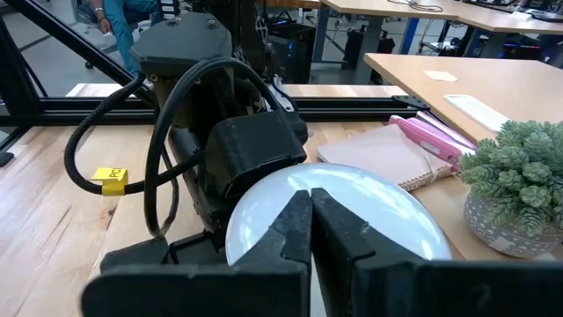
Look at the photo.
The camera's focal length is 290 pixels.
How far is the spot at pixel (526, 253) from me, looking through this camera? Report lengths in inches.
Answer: ~11.5 in.
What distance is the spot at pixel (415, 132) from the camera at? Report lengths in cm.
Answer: ~41.9 cm.
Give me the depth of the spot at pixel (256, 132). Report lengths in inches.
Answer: ~6.5 in.
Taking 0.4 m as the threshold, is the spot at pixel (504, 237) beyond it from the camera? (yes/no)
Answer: No.
